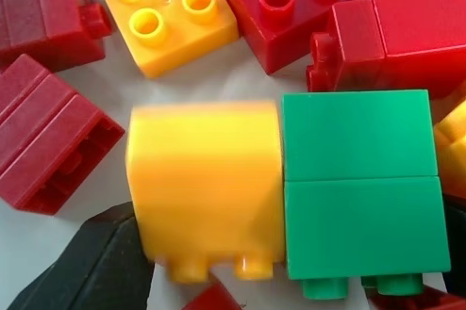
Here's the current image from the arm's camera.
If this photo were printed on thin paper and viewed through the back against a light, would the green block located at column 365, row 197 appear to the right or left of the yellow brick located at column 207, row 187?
left

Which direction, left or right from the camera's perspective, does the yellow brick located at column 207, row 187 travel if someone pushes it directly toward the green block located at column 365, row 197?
right

